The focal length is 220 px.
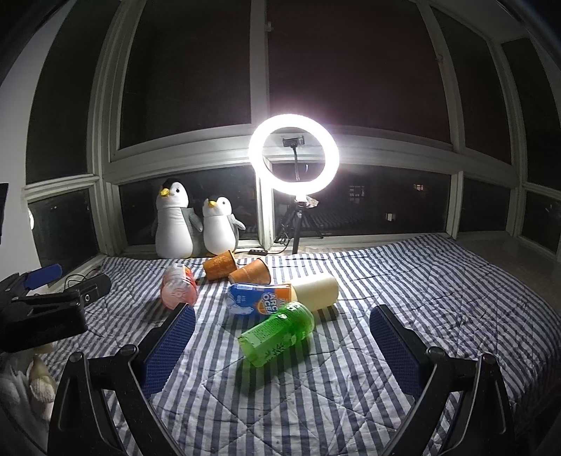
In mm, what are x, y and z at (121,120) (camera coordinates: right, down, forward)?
(-701, -534, 633)

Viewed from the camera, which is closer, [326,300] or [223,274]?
[326,300]

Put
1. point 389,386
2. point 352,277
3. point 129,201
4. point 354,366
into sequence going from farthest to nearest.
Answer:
point 129,201
point 352,277
point 354,366
point 389,386

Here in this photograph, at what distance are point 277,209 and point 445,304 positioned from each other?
0.636 meters

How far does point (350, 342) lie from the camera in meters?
0.338

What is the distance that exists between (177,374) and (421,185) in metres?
1.061

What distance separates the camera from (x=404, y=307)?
1.332 ft

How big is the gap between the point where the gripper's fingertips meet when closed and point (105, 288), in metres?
0.157

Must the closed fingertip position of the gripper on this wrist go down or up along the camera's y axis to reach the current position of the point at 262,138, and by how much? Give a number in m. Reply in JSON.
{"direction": "up", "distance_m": 0.339}

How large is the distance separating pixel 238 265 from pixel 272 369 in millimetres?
398

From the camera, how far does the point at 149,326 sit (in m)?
0.375

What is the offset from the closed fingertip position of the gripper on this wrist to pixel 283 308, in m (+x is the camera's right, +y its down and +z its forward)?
(0.001, 0.073, 0.223)

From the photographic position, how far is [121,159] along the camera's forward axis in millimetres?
668

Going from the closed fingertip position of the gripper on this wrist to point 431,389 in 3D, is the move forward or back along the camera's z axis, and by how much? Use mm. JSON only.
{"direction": "back", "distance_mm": 82}

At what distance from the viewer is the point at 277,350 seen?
0.297 metres

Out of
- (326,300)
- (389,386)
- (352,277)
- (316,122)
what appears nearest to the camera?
(389,386)

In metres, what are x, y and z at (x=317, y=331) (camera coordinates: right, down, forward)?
(0.066, 0.163, 0.372)

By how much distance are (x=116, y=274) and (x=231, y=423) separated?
25.66 inches

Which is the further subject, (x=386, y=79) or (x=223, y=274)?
(x=386, y=79)

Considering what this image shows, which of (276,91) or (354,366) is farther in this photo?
(276,91)

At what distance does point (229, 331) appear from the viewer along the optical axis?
0.381 meters

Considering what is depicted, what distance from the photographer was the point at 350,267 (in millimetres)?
612

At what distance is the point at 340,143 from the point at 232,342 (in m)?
0.705

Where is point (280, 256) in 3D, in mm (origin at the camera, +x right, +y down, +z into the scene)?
(-4, 44, 697)

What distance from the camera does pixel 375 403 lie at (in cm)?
21.3

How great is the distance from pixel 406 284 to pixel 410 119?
27.60 inches

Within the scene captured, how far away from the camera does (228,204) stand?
2.371 feet
